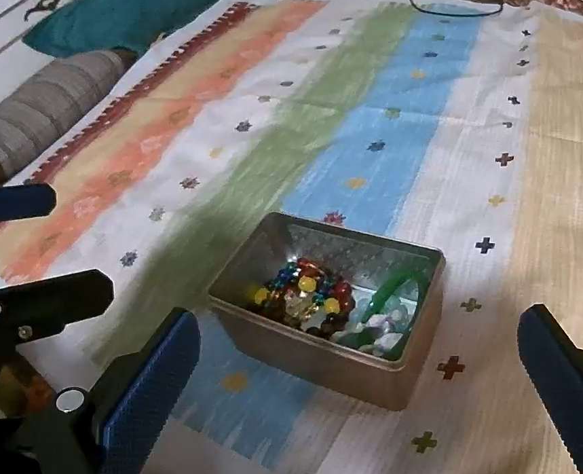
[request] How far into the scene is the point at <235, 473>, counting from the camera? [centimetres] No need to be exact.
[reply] I'd estimate 24 cm.
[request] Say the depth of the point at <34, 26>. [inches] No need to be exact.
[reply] Approximately 33 in.
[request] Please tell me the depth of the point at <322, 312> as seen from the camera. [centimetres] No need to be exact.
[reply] Estimated at 32 cm.
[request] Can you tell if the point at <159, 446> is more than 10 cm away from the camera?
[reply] Yes
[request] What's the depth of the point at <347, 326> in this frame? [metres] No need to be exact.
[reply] 0.31 m or so.
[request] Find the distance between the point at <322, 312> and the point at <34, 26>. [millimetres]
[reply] Somewhere around 1065 mm.
